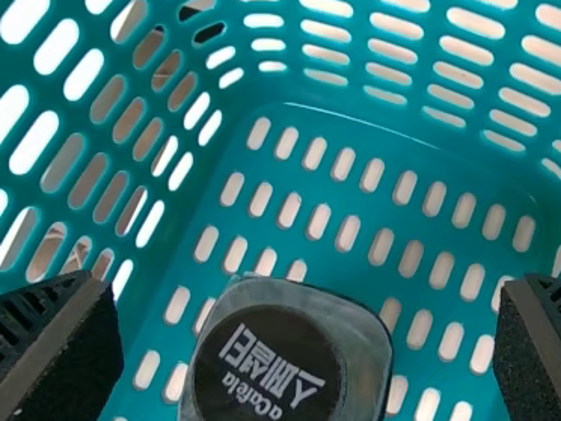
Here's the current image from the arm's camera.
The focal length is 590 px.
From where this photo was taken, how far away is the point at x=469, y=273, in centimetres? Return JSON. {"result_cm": 31.4}
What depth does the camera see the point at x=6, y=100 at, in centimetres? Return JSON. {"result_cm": 20.8}
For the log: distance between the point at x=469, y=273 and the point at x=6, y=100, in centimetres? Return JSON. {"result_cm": 23.3}
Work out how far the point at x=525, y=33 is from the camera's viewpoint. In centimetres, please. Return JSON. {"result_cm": 23.6}
